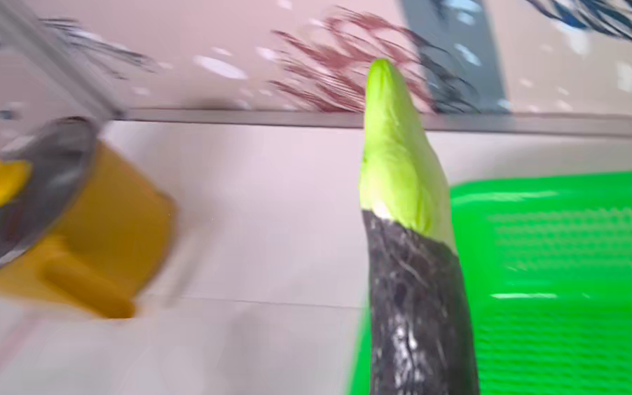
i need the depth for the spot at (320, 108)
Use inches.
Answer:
24.0
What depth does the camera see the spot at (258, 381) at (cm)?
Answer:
42.0
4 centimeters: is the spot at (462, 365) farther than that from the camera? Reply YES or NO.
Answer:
YES
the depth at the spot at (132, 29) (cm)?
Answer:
65.5
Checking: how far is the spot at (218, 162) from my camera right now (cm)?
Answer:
61.3
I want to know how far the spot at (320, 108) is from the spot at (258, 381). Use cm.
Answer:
31.6
